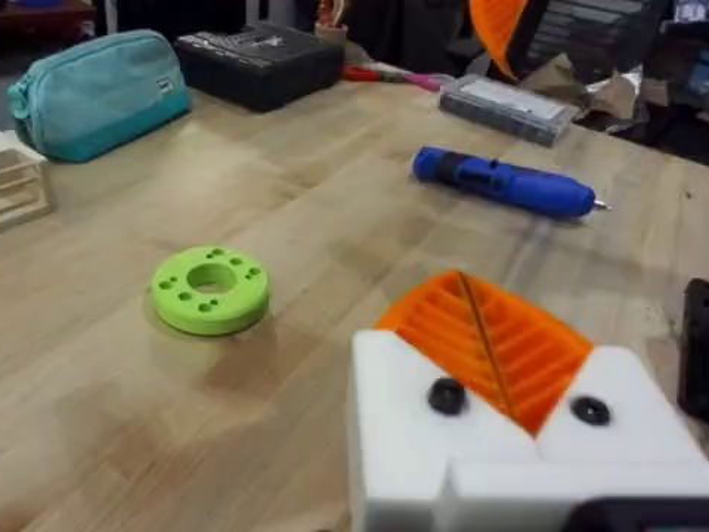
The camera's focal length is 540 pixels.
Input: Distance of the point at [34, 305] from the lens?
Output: approx. 380 millimeters
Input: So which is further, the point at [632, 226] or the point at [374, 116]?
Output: the point at [374, 116]
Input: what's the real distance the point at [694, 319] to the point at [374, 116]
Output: approx. 490 millimeters
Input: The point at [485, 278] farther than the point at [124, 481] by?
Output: approx. 216 millimeters
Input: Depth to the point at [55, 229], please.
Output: approx. 454 millimeters
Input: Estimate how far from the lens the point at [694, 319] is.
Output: approx. 496 millimeters
